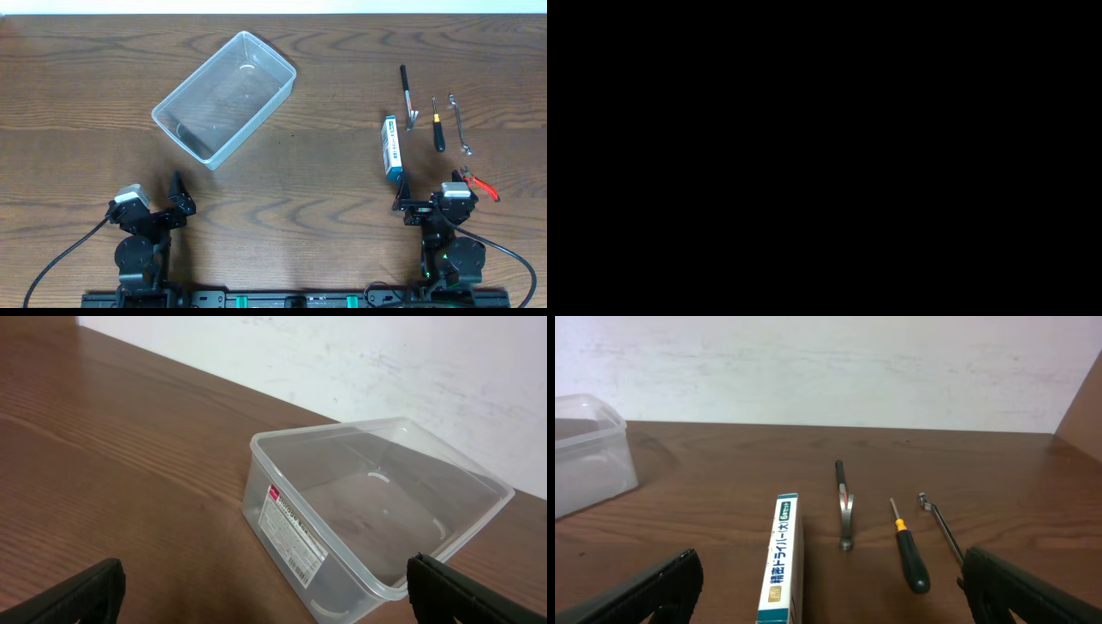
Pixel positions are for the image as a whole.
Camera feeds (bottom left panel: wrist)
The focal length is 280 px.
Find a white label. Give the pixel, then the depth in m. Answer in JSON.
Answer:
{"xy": [291, 532], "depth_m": 0.242}

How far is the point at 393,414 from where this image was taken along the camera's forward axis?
58.2cm

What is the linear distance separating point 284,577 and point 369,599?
0.355 feet

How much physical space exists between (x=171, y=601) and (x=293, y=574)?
109 millimetres

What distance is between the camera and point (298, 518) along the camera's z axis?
0.228 m

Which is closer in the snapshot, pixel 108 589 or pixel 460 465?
pixel 108 589

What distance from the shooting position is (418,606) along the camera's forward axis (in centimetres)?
8.9

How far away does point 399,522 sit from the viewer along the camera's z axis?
40.0cm

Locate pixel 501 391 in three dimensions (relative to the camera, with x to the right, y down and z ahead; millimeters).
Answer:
(424, -150, 516)

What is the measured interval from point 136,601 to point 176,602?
3.1 centimetres

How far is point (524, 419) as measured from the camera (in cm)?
53.6

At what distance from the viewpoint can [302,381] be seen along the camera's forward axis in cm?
58.2

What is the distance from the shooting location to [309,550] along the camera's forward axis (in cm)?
22.7

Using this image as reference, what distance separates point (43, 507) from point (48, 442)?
104 mm

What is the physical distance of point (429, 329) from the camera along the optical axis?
0.485 meters

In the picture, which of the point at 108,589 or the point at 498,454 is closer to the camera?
the point at 108,589

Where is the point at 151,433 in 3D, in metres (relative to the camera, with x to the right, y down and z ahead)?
(-0.177, -0.053, 0.394)
